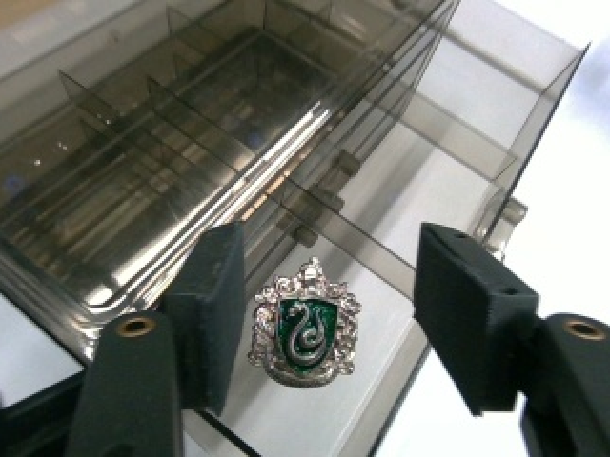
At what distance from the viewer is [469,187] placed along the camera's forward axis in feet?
0.903

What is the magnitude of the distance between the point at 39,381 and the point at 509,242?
0.266m

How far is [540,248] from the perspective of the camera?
0.862ft

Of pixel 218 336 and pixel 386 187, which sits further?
pixel 386 187

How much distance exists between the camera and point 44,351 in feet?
0.614

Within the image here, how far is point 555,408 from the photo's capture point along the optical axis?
2.48 inches

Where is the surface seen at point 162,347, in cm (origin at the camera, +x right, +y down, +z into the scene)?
(-2.2, 1.8, 6.2)

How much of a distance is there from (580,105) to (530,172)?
0.096 meters

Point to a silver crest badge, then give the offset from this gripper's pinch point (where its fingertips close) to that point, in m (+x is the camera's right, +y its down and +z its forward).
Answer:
(305,324), offset (-0.007, 0.021, 0.007)

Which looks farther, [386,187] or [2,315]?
[386,187]

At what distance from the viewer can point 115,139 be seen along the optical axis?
24.0 centimetres

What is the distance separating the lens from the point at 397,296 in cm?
23.1

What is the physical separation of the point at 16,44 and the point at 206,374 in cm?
30.1

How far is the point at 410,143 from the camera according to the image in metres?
0.284

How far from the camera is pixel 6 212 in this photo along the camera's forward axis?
212 millimetres

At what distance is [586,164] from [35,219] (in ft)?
1.183

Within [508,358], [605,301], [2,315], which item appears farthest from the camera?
[605,301]

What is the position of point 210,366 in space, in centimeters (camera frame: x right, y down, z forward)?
(-1.7, 2.5, 7.3)
